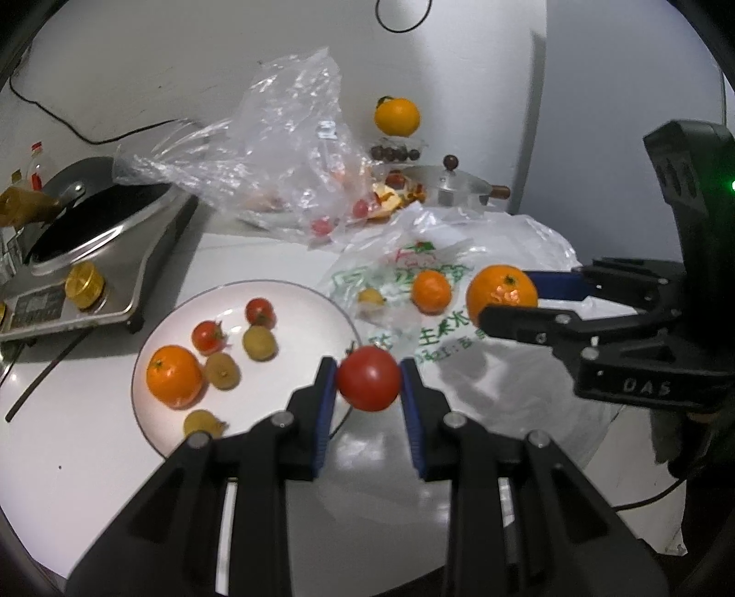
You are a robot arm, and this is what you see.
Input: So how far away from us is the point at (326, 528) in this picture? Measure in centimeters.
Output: Maybe 11.9 cm.
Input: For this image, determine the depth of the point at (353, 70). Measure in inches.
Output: Close to 19.5 in.
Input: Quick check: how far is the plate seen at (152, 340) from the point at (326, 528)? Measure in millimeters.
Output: 190 mm or so.
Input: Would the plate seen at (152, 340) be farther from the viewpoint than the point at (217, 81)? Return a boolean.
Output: False
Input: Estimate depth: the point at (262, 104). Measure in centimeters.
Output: Maybe 25.1 cm.
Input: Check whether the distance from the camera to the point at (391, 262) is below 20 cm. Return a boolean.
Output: False
